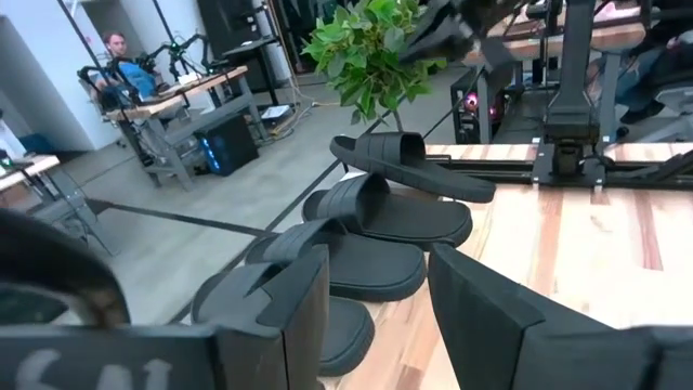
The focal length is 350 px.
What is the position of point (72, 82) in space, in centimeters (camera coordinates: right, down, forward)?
(-382.9, -160.4, 479.3)

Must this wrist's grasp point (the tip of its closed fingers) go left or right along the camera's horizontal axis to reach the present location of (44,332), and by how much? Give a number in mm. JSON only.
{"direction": "left", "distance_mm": 41}

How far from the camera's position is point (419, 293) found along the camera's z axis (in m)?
0.58

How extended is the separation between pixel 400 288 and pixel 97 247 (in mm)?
3118

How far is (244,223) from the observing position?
2.59 metres

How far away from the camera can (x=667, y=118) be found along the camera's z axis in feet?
7.21

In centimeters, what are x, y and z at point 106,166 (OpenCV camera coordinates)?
(-332.2, -44.7, 476.3)

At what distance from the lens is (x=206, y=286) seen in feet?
1.42

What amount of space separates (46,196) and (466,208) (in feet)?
9.76

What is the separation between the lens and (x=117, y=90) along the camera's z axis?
10.488ft

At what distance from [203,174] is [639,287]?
3724 mm

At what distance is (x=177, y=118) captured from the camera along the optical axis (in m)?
3.42

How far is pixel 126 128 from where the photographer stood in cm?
336.6

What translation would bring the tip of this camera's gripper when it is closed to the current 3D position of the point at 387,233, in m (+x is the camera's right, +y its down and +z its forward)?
(0.038, 0.024, 0.333)

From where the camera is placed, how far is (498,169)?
2.644 feet

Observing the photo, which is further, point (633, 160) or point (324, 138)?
point (324, 138)

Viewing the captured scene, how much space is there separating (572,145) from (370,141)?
42.6cm

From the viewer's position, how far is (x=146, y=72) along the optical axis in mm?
3363

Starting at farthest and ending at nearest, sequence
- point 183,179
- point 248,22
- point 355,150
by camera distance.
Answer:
point 248,22 → point 183,179 → point 355,150

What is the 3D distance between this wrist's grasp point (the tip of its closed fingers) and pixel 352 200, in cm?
34.9

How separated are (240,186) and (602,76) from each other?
2.69 metres

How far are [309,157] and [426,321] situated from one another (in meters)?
2.91

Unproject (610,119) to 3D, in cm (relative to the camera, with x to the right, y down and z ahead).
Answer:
(124.6, -37.8, 165.5)

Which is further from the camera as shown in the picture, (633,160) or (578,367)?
(633,160)

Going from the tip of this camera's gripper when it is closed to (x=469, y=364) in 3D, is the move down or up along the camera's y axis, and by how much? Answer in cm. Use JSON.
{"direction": "down", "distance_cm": 1.8}

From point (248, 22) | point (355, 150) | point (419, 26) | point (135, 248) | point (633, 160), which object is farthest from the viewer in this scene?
point (248, 22)

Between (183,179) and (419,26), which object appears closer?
(419,26)
